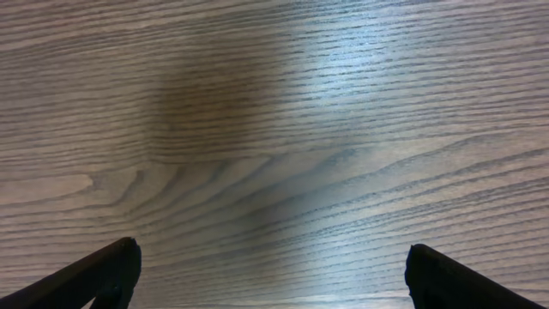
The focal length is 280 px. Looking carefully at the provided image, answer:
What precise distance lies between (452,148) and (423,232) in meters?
0.063

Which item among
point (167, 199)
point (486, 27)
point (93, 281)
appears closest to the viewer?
point (93, 281)

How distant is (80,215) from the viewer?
0.208m

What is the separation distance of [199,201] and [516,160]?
21.6 centimetres

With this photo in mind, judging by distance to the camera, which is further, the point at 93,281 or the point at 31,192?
the point at 31,192

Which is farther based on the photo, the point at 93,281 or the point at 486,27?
the point at 486,27

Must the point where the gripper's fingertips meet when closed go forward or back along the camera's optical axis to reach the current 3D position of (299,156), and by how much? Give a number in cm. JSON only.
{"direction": "forward", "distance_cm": 9.2}

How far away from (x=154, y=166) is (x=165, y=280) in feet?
0.318

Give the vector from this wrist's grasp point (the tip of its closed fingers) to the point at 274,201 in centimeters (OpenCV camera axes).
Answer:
(0.0, -0.1, 10.2)

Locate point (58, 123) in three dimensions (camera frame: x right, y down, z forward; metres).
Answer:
(-0.148, -0.022, 0.188)

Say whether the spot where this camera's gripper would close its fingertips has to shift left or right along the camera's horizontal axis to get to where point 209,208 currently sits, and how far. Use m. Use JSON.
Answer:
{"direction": "left", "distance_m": 0.047}

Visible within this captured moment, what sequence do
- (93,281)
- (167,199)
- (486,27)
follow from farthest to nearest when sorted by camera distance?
(167,199) → (486,27) → (93,281)

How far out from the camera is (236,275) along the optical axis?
0.713ft

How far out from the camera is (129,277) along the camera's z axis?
0.293 feet

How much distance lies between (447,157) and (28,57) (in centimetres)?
27.8

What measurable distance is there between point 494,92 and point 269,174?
15.0cm

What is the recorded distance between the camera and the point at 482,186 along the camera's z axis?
0.187 meters

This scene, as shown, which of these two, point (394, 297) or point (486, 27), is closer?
point (486, 27)

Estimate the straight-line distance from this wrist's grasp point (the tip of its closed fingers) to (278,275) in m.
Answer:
0.134

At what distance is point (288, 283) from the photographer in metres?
0.218

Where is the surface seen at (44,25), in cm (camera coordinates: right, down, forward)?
(-14.3, -8.0, 17.0)

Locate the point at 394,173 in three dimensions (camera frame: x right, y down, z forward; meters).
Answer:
(0.080, 0.013, 0.187)

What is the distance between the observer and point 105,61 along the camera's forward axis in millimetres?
175

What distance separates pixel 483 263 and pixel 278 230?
154mm

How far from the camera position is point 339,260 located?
8.25 inches

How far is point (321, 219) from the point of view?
20.0cm

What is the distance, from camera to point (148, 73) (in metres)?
0.176
